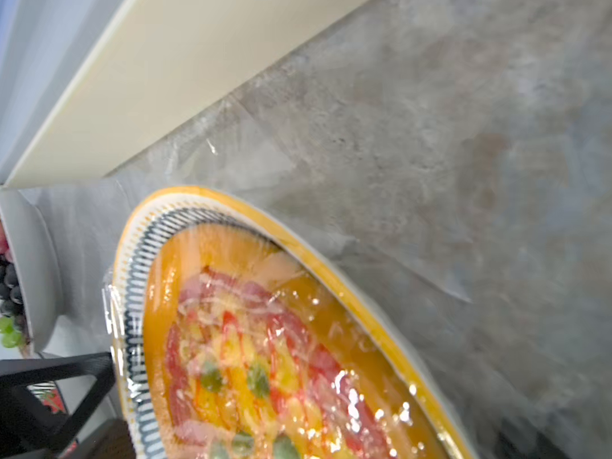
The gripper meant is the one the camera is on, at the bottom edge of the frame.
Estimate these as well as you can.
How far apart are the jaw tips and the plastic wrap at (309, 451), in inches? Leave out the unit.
0.9
